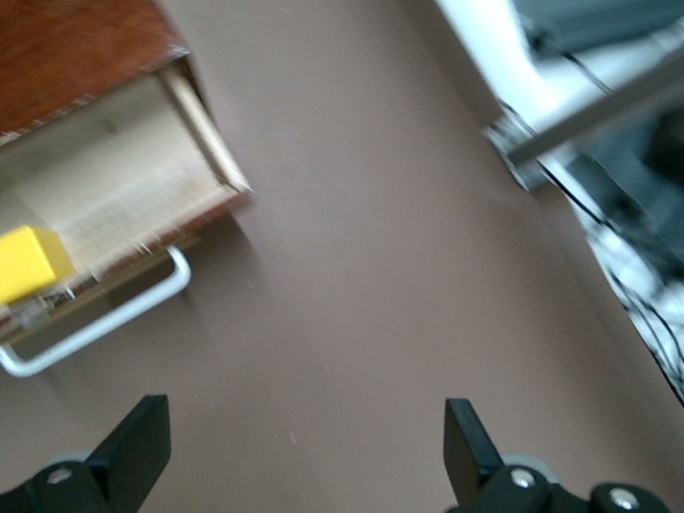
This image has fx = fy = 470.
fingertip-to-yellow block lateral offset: Left by 244 millimetres.
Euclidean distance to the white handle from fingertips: 332 millimetres.
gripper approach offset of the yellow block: 212 millimetres.
